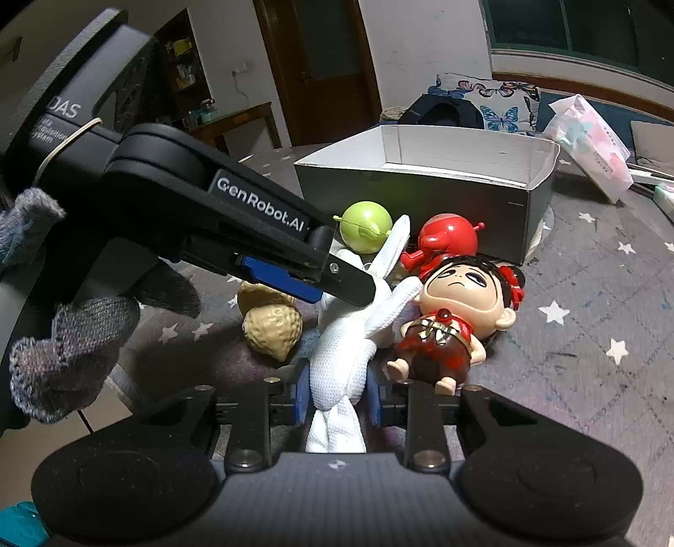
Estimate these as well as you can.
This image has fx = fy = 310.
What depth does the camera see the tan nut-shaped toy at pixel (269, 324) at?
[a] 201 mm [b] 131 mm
a
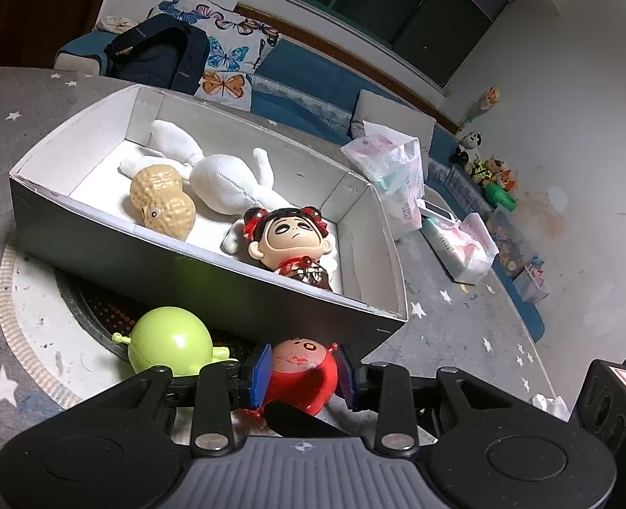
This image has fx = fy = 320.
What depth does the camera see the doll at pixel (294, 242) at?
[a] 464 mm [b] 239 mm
b
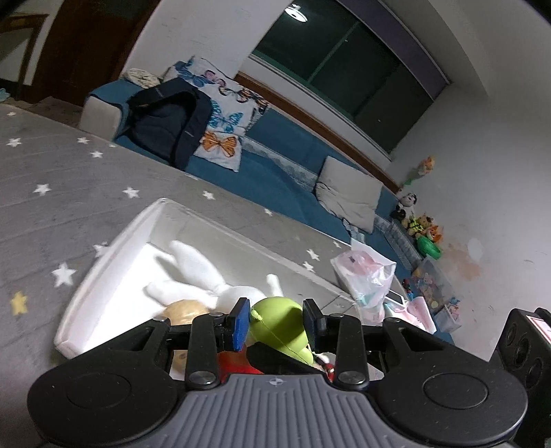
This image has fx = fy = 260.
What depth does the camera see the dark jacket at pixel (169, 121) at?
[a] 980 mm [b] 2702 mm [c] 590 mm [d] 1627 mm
a
